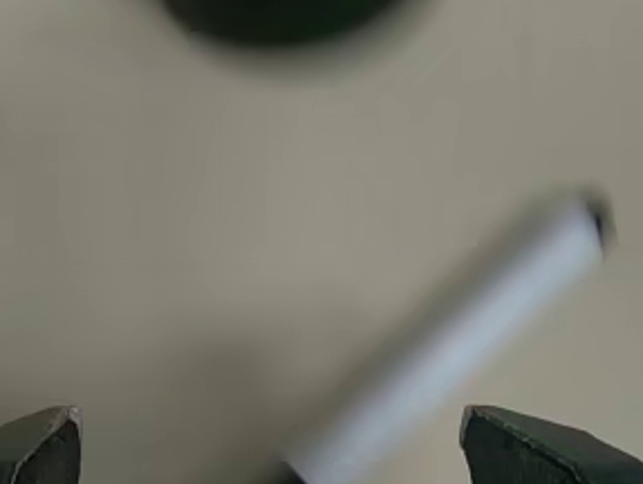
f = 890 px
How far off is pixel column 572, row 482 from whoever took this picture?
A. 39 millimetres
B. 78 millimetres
B.
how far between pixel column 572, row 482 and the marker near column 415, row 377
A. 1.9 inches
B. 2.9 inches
B.
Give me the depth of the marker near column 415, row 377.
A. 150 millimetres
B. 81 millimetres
A.
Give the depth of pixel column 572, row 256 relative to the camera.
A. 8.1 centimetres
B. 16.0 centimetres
B.
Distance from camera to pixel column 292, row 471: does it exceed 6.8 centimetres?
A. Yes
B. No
A.
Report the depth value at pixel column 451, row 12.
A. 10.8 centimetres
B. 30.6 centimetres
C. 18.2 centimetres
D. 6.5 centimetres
C.
